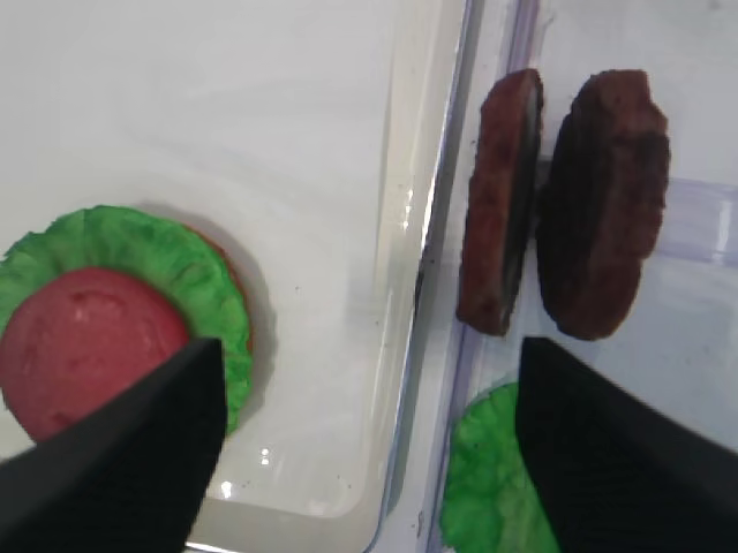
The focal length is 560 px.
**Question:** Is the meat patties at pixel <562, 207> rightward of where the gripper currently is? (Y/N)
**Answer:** Y

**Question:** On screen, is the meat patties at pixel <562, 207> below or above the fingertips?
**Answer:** above

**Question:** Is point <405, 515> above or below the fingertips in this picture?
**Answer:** below

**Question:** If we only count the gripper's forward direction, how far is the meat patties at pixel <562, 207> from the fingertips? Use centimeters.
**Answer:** 9.2 centimeters

